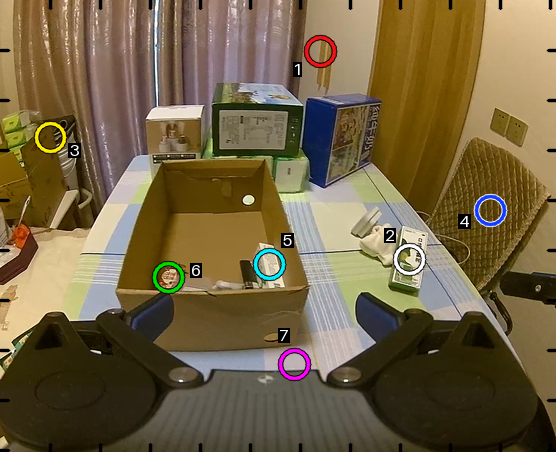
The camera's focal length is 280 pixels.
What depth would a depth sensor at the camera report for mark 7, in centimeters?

approximately 35 centimeters

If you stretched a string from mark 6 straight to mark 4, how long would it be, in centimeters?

approximately 102 centimeters

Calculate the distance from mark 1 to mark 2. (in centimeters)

approximately 105 centimeters

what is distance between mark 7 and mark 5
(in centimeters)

approximately 16 centimeters

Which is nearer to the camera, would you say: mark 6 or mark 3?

mark 6

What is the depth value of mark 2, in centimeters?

approximately 47 centimeters

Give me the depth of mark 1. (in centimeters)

approximately 108 centimeters

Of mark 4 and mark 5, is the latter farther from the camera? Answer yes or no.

no

